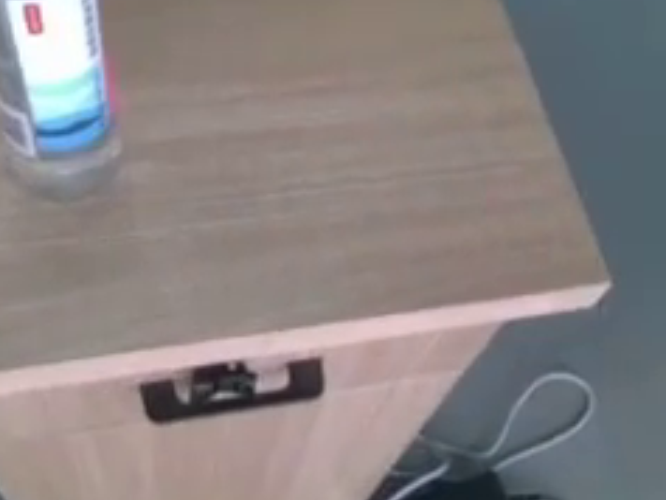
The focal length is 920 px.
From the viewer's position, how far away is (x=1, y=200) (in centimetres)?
44.3

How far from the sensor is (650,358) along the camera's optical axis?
1325 millimetres

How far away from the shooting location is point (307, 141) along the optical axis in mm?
490

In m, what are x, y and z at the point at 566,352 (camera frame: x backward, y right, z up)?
(-1.305, 0.320, -0.142)

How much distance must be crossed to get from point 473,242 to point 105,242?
0.620ft

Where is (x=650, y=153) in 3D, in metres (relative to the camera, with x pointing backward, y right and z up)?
(-1.504, 0.498, 0.155)

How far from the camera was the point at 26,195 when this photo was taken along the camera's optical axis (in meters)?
0.446

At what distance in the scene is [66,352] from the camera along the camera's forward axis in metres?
0.418

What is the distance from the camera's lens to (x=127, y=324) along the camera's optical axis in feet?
1.410

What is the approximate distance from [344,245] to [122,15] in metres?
0.179

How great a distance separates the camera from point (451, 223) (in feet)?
1.598

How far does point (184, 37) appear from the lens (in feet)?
1.644

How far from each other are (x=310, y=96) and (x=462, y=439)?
0.812 m

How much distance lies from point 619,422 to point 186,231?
3.171ft

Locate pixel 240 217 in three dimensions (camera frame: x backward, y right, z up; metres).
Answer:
(-0.465, -0.049, 0.017)

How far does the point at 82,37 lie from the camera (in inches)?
14.05
